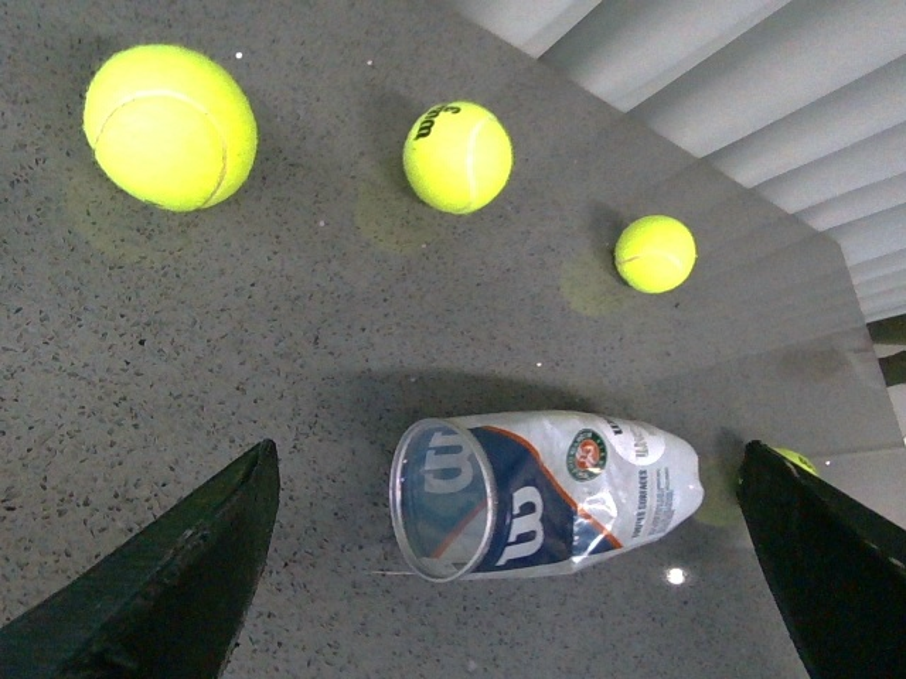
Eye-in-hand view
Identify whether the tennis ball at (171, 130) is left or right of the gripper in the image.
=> left
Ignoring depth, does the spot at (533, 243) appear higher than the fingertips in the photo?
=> yes
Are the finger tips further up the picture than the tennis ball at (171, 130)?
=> no
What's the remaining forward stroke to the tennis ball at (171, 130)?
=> 15.8cm
